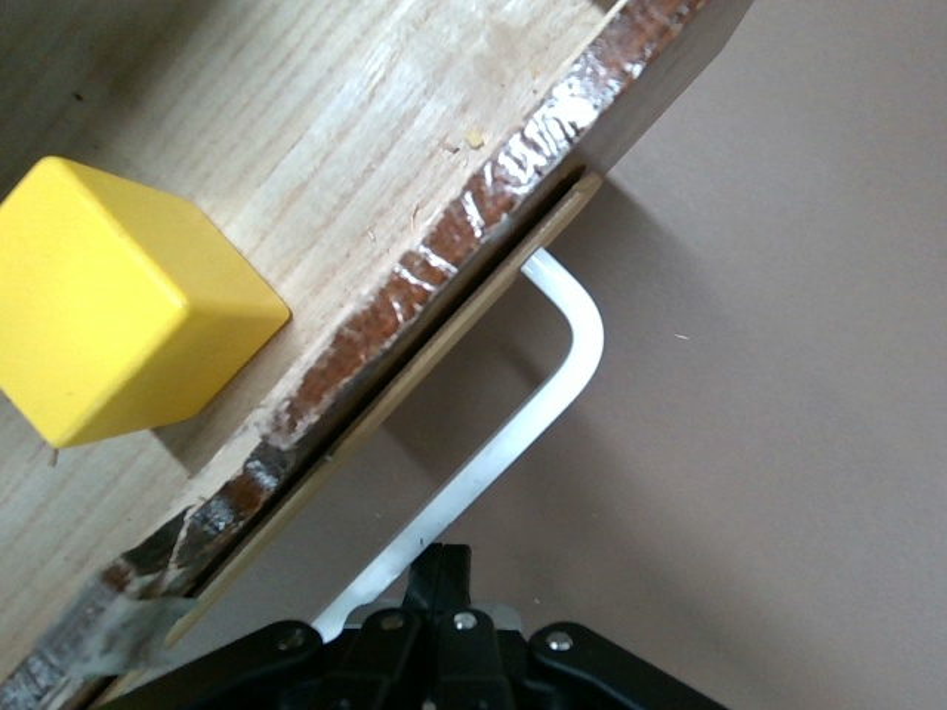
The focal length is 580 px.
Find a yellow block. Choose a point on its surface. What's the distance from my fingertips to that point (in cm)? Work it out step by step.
Where the fingertips would meet: pixel (442, 578), depth ≈ 16.4 cm
Yellow block: pixel (126, 303), depth ≈ 13.8 cm
Ahead = object depth - fingertip depth = 13.8 - 16.4 = -2.6 cm
Right of the fingertips ≈ -7.5 cm
Down from the fingertips ≈ -7.6 cm
Straight-line distance = √(ahead² + right² + down²) = √((-2.6)² + (-7.5)² + (-7.6)²) = 11.0 cm
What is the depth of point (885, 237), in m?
0.26
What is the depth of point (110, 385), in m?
0.14
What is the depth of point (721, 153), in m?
0.27
